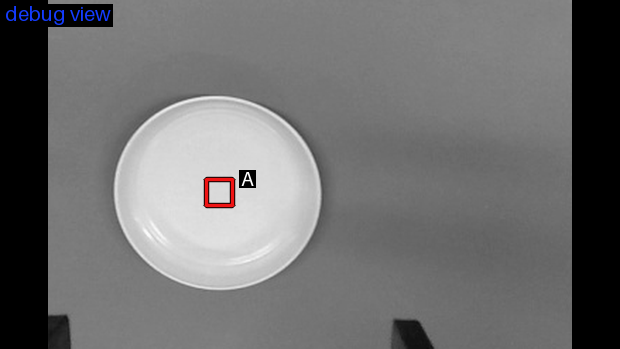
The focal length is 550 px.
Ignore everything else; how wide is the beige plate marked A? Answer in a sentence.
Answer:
To fit around the beige plate marked A, the fingers should spread 20cm.
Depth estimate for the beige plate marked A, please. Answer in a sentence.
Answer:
From where the picture was taken, the beige plate marked A is about 55cm away.
